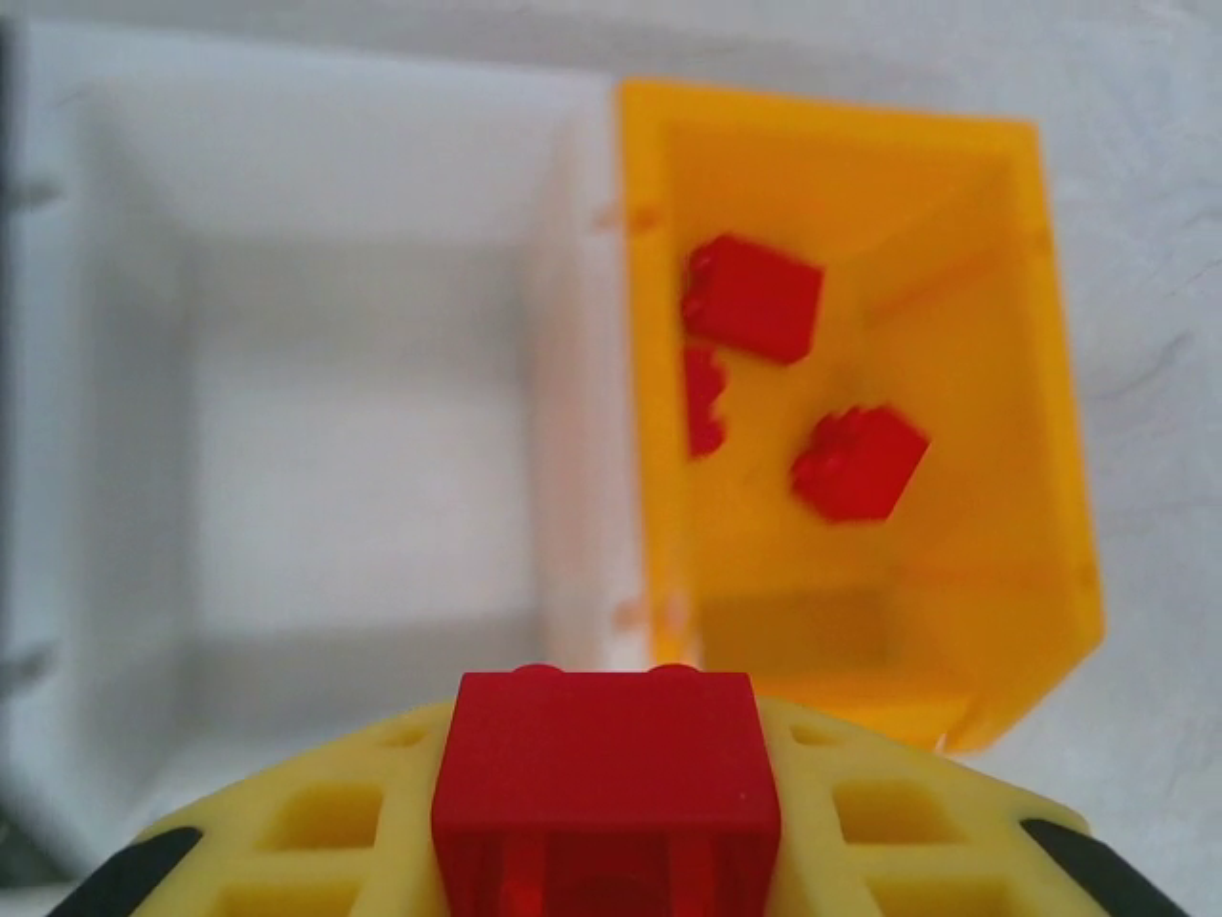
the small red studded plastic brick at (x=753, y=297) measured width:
4 cm
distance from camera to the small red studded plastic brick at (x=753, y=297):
24 cm
